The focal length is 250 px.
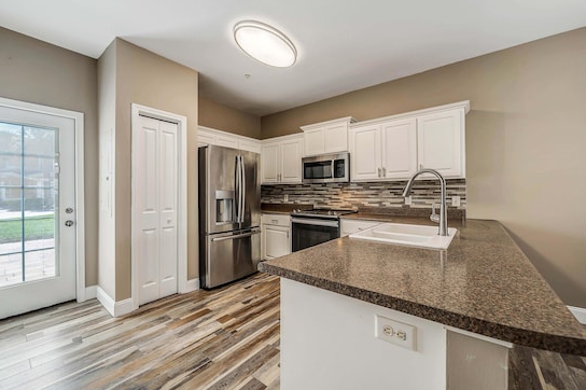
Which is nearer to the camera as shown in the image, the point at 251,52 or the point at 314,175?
the point at 251,52

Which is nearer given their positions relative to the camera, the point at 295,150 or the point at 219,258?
the point at 219,258

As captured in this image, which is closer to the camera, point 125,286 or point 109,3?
point 109,3

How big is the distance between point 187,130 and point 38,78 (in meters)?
1.48

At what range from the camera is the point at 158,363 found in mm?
1788

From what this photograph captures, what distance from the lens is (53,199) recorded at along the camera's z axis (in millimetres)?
2595

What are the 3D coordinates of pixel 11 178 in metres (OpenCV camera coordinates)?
(-2.73, -0.16, 2.35)

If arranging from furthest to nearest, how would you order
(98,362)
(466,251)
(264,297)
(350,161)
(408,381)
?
1. (350,161)
2. (264,297)
3. (98,362)
4. (466,251)
5. (408,381)

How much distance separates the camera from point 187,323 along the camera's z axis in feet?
7.57

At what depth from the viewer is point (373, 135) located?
3.32m

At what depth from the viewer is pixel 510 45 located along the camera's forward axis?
267 centimetres

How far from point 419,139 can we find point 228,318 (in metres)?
2.86

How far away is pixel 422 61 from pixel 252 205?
2838 millimetres

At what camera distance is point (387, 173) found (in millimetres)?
3221

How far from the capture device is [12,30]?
229 centimetres

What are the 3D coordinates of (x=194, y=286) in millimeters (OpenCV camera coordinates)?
(-1233, 1132, 3097)

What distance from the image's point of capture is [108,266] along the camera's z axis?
8.49 ft

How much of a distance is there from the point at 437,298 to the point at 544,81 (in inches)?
123

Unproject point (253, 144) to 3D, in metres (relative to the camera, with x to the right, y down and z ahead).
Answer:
(-0.70, -0.89, 4.40)

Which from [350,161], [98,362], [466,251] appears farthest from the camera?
[350,161]

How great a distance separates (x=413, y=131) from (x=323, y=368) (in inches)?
110

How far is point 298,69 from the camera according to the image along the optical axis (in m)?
3.08

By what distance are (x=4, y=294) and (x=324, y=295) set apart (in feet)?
10.4
